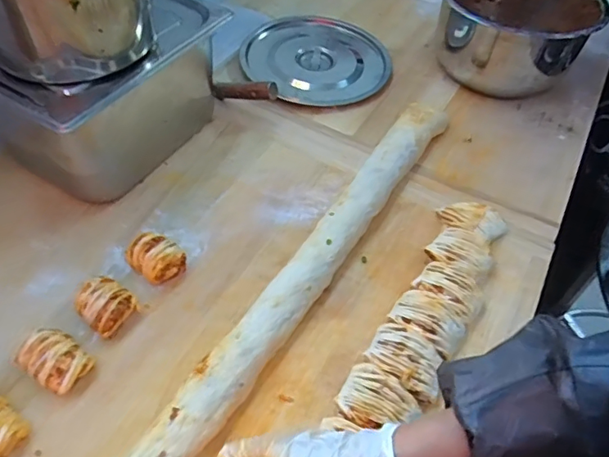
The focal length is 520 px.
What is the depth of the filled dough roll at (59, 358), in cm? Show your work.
Opposite edges: (29, 336), (77, 383)
Real size ≈ 7.4 cm
Apparent size = √((77 − 29)² + (383 − 336)²) = 67 px
Depth = focal length × real size / apparent size = 520 × 7.4 / 67 = 57.4 cm
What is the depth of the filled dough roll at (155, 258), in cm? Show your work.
Opposite edges: (135, 237), (182, 275)
Real size ≈ 7.7 cm
Apparent size = √((182 − 135)² + (275 − 237)²) = 60 px
Depth = focal length × real size / apparent size = 520 × 7.7 / 60 = 66.7 cm
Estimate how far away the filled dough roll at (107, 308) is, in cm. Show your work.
Opposite edges: (82, 285), (125, 323)
Real size ≈ 6.9 cm
Apparent size = √((125 − 82)² + (323 − 285)²) = 57 px
Depth = focal length × real size / apparent size = 520 × 6.9 / 57 = 62.9 cm
